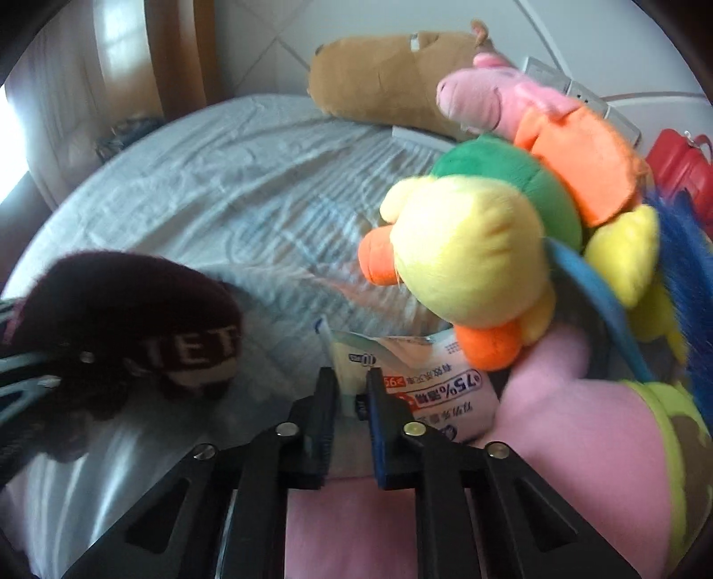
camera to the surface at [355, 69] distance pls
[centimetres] Around 23.4 cm.
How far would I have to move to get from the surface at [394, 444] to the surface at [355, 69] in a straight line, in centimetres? Around 35.4 cm.
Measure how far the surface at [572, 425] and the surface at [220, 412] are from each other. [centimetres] Around 16.9 cm.
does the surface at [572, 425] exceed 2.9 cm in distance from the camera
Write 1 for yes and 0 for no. 1
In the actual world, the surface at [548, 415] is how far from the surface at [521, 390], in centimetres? Around 2.7 cm.
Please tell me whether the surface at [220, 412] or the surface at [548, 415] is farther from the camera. The surface at [220, 412].
